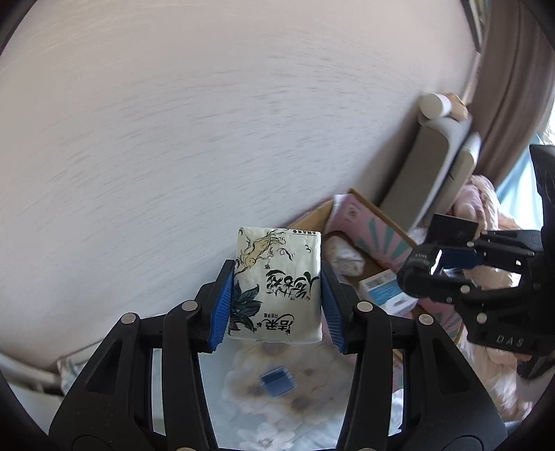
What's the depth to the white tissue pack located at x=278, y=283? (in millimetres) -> 102mm
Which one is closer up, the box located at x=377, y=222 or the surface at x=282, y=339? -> the surface at x=282, y=339
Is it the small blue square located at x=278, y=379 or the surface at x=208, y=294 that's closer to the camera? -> the surface at x=208, y=294
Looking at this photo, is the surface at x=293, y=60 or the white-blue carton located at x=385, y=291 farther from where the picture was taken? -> the white-blue carton located at x=385, y=291
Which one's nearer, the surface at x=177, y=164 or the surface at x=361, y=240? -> the surface at x=177, y=164
